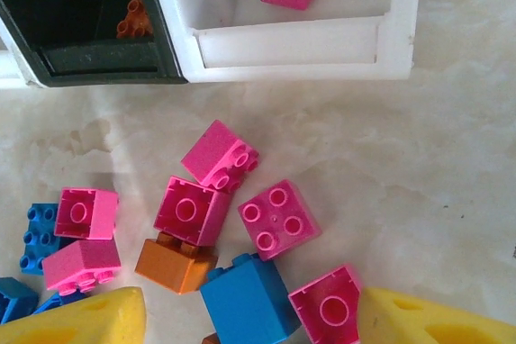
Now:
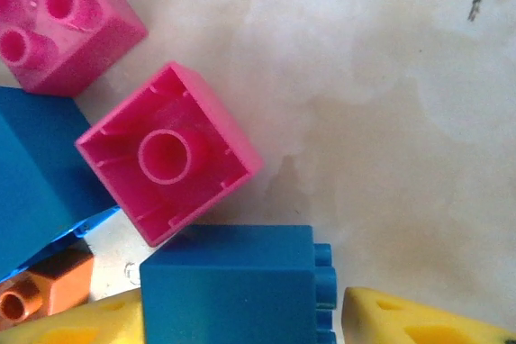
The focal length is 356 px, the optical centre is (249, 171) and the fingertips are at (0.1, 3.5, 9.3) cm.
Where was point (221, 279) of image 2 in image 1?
out of view
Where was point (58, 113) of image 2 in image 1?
[272, 271]
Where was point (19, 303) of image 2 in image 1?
out of view
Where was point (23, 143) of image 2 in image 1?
[267, 291]
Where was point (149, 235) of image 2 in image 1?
out of view
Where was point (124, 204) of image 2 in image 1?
[309, 333]
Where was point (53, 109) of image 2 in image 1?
[271, 268]
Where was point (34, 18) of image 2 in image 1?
[273, 226]
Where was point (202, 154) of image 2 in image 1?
[353, 313]
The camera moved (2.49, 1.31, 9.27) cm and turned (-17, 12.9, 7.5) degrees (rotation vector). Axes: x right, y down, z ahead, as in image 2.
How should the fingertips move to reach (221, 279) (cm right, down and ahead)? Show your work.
Same point in image 1: out of view, so can't triangulate
Depth ≈ 7.3 cm
Right of the camera = (x − centre x) × depth / focal length = (221 − 249) × 7.3 / 356 = -0.6 cm
Down from the camera = (y − centre y) × depth / focal length = (279 − 171) × 7.3 / 356 = 2.2 cm
From the fingertips = (right, down, depth) − fingertips = (-0.6, 2.2, 7.3) − (0.1, 3.5, 9.3) = (-0.7, -1.3, -2.0) cm
Is that point where the fingertips would close? no
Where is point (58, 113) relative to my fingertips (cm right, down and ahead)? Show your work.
Same point in image 1: (272, 271)
Lens distortion: small
Corrected for the turn = (272, 271) rotated by (17, -12.9, -7.5) degrees = (197, 165)
Disparity in x = 197 − 58 = 139 px
Pixels from centre = 197 − 249 = -52 px
Depth = (focal length × move right − pixels from centre × move ahead) / disparity = (356 × 2.49 − (-52) × 9.27) / 139 = (886.44 − (-482.04)) / 139 = 1368.48 / 139 = 9.8 cm
Right of the camera = (x − centre x) × depth / focal length = (58 − 249) × 9.8 / 356 = -5.3 cm
Down from the camera = (y − centre y) × depth / focal length = (113 − 171) × 9.8 / 356 = -1.6 cm
From the fingertips = (right, down, depth) − fingertips = (-5.3, -1.6, 9.8) − (0.1, 3.5, 9.3) = (-5.4, -5.1, 0.5) cm
Is that point where the fingertips would close? no
